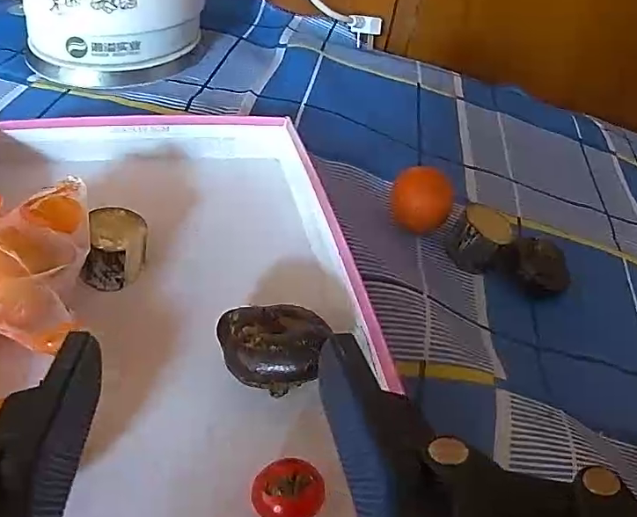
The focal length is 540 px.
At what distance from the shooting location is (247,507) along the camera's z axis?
190 millimetres

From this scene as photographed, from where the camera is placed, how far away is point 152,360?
0.223m

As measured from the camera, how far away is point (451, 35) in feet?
1.703

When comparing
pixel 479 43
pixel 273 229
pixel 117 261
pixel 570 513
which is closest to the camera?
pixel 570 513

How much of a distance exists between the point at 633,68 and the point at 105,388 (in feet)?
1.957

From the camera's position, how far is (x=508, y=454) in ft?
0.725

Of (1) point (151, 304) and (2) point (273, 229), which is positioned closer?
(1) point (151, 304)

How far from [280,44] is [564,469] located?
413mm

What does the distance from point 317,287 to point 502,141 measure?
0.258m

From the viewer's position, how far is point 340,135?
37.5 cm

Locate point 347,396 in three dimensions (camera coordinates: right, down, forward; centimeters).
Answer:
(0.6, 2.6, 9.9)

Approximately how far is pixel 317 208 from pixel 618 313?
8.72 inches

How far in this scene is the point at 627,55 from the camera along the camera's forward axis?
498 mm

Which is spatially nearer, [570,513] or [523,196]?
[570,513]

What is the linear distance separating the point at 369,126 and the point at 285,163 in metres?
0.099

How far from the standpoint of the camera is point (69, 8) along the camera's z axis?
32.0 centimetres

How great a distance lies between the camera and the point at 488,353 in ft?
0.871

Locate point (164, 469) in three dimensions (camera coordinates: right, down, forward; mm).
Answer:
(-55, 82, 192)

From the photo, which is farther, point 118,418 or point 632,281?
point 632,281

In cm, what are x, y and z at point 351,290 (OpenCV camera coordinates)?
(1.5, 1.5, 24.4)

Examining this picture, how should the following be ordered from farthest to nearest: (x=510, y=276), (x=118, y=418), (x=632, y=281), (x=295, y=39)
1. (x=295, y=39)
2. (x=632, y=281)
3. (x=510, y=276)
4. (x=118, y=418)

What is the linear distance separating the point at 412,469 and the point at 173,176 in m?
0.262

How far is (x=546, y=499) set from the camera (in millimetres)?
74
